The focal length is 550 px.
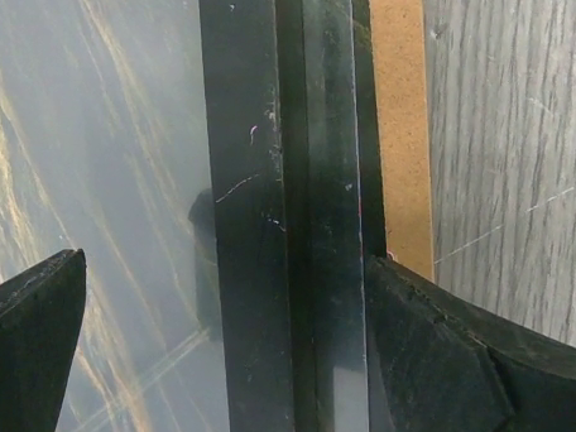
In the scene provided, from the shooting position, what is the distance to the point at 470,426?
90 millimetres

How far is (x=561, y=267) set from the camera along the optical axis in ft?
0.48

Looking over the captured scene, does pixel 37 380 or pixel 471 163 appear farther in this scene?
pixel 471 163

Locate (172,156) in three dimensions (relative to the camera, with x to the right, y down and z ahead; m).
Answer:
(-0.036, -0.019, 0.168)

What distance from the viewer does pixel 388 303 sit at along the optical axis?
132 millimetres

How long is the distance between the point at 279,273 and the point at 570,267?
0.07 meters

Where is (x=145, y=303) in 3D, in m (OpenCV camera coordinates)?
(-0.049, 0.030, 0.184)

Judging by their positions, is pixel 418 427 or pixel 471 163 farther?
pixel 471 163

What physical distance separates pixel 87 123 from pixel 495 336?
13.8cm

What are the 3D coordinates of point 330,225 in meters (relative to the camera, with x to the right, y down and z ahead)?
(0.011, 0.003, 0.156)

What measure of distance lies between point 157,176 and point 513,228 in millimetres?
104

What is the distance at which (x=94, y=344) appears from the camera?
196mm

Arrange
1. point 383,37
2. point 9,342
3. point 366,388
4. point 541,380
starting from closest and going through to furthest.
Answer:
point 541,380 → point 9,342 → point 383,37 → point 366,388

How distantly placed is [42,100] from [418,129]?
4.85 inches

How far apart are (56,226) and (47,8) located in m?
0.07

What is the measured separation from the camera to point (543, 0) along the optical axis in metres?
0.13

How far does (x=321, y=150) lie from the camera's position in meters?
0.15

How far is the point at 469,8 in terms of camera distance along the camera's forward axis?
0.14 meters

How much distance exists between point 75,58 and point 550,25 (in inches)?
5.36

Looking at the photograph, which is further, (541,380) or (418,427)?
(418,427)

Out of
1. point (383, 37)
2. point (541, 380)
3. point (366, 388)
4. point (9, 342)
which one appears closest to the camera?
point (541, 380)

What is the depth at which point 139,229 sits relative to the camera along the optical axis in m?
0.18

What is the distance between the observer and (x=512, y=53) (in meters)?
0.14
